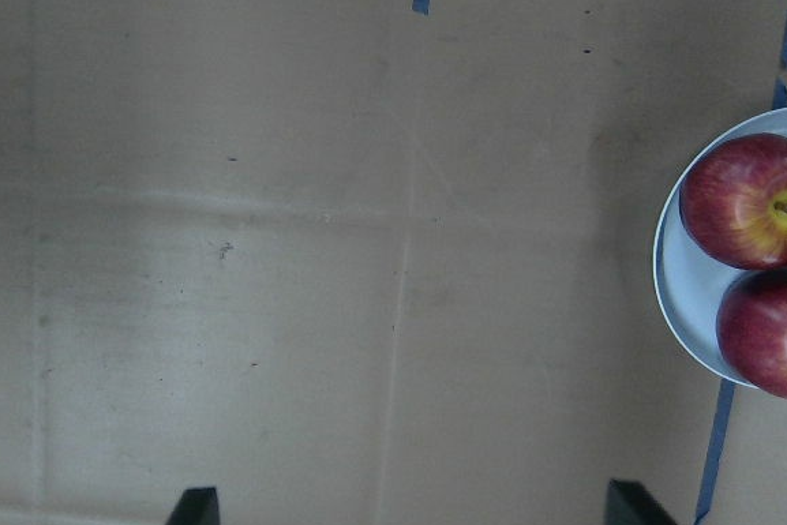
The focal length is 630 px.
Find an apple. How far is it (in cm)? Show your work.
Location: (738, 190)
Edges: (737, 138), (737, 267)
Size in the image = 267 - 138 = 129 px
Physical size ≈ 7.4 cm
Distance = focal length · physical size / size in the image = 630 · 7.4 / 129 = 36.1 cm
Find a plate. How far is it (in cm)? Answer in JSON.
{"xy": [690, 281], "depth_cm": 41.3}
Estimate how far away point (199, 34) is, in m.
0.404
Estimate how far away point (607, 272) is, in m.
0.422
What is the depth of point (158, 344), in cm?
43.6
